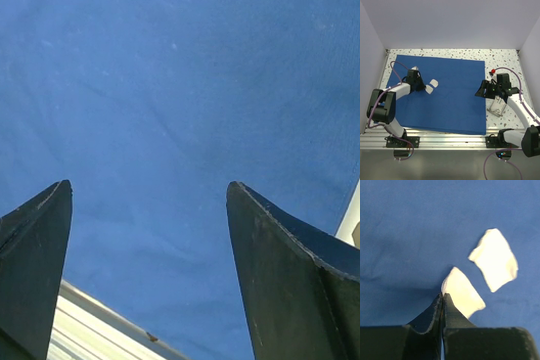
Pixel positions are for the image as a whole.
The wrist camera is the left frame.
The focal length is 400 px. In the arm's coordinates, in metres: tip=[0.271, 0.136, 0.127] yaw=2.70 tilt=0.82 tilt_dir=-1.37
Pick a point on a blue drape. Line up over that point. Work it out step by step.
Blue drape: pixel (174, 44)
Going straight down, the gripper lands at: (250, 133)
Error right in the picture ≈ -0.052 m
Error up in the picture ≈ 0.051 m
Picture right, in the arm's axes = (cos(yaw), sin(yaw)) = (cos(2.70), sin(2.70)) = (-0.904, 0.427)
Picture up, in the arm's axes = (-sin(yaw), cos(yaw)) = (-0.427, -0.904)
Move = error right · picture right + error up · picture up = -0.052 · (-0.904, 0.427) + 0.051 · (-0.427, -0.904) = (0.025, -0.068) m
New position = tip + move = (0.271, 0.136) + (0.025, -0.068) = (0.296, 0.068) m
Distance to move = √(0.025² + (-0.068)²) = 0.072 m
Already lined up (within 0.02 m)? 0.072 ≥ 0.02, so no
